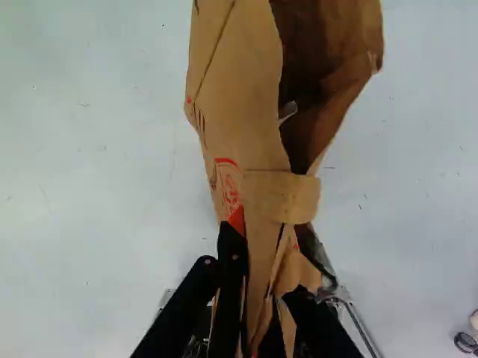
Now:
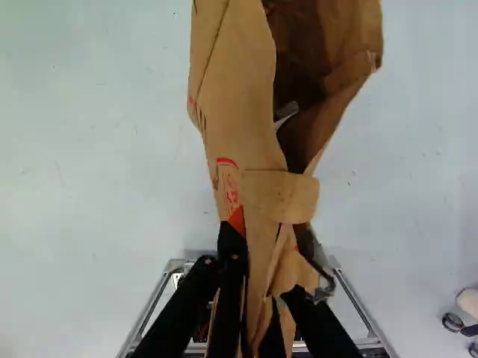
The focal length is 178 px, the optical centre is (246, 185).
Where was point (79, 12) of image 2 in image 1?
[59, 26]
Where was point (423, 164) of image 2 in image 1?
[441, 184]
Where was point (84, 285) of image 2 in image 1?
[79, 310]
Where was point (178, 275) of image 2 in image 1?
hidden
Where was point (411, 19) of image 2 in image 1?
[431, 26]
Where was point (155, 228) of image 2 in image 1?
[150, 255]
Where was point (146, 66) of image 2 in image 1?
[135, 84]
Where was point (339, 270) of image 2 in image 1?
[350, 303]
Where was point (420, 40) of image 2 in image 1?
[441, 50]
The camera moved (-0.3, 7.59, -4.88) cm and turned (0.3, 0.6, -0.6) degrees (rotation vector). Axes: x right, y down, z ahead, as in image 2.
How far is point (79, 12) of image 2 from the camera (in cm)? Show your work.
Match in image 1: (59, 26)
Lens distortion: too large to triangulate
Estimated depth: about 43.3 cm
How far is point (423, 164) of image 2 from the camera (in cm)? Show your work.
Match in image 1: (441, 184)
Lens distortion: too large to triangulate
Estimated depth: about 56.8 cm
